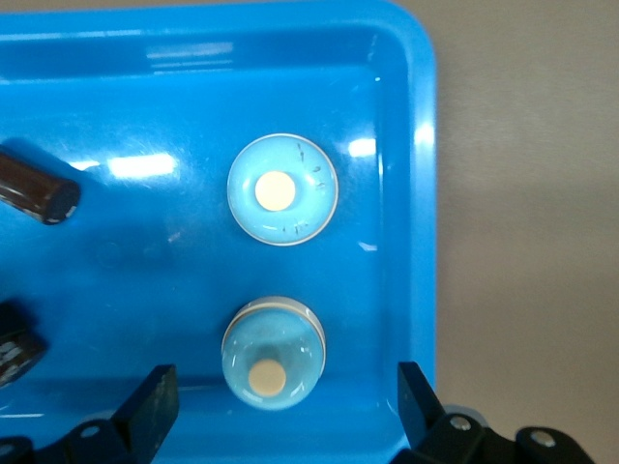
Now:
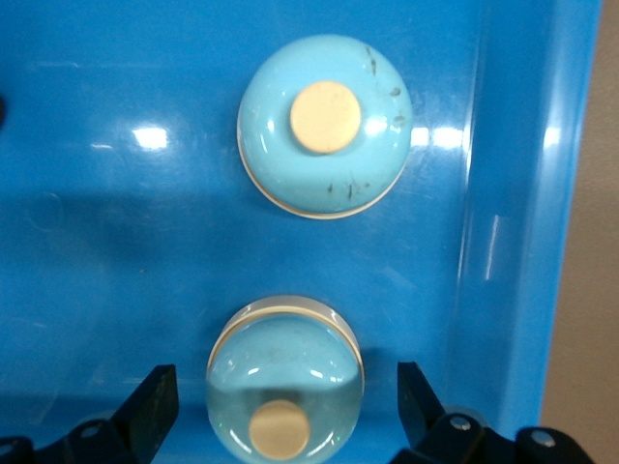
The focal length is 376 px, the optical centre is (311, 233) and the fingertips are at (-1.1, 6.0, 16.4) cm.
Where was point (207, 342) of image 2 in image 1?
[221, 334]
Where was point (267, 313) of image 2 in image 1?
[256, 309]
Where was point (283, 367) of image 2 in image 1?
[267, 339]
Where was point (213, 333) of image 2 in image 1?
[224, 327]
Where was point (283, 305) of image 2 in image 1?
[267, 303]
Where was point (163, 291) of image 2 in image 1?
[189, 301]
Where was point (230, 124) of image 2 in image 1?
[223, 188]
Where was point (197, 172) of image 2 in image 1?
[205, 220]
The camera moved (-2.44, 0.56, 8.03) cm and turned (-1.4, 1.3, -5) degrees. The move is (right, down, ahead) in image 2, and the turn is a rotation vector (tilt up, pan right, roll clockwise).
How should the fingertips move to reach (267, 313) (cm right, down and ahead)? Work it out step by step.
Same point in image 1: (256, 309)
Lens distortion: small
With the camera's turn undone = (256, 309) rotated by (1.4, -1.3, 5) degrees = (242, 294)
Parallax in x = 242 - 267 = -25 px
Pixels from centre = 242 - 311 = -69 px
Depth = (focal length * move right - pixels from centre * move ahead) / parallax = (376 * (-2.44) - (-69) * 8.03) / (-25) = (-917.44 - (-554.07)) / (-25) = -363.37 / (-25) = 14.5 cm
Right of the camera = (x - centre x) * depth / focal length = (267 - 311) * 14.5 / 376 = -1.7 cm
Down from the camera = (y - centre y) * depth / focal length = (313 - 233) * 14.5 / 376 = 3.1 cm
Offset = (right, down, depth) - fingertips = (-1.7, 3.1, 14.5) - (-1.1, 6.0, 16.4) = (-0.6, -2.9, -1.9) cm
Would the fingertips close on that exact spot? no
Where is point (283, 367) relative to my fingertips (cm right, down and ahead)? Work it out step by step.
Same point in image 1: (267, 339)
Lens distortion: small
With the camera's turn undone = (267, 339) rotated by (1.4, -1.3, 5) degrees = (250, 325)
Parallax in y = 325 - 367 = -42 px
Pixels from centre = 325 - 233 = 92 px
Depth = (focal length * move down - pixels from centre * move ahead) / parallax = (376 * 0.56 - 92 * 8.03) / (-42) = (210.56 - 738.76) / (-42) = -528.2 / (-42) = 12.6 cm
Right of the camera = (x - centre x) * depth / focal length = (283 - 311) * 12.6 / 376 = -0.9 cm
Down from the camera = (y - centre y) * depth / focal length = (367 - 233) * 12.6 / 376 = 4.5 cm
Offset = (right, down, depth) - fingertips = (-0.9, 4.5, 12.6) - (-1.1, 6.0, 16.4) = (0.2, -1.5, -3.8) cm
Would the fingertips close on that exact spot? no
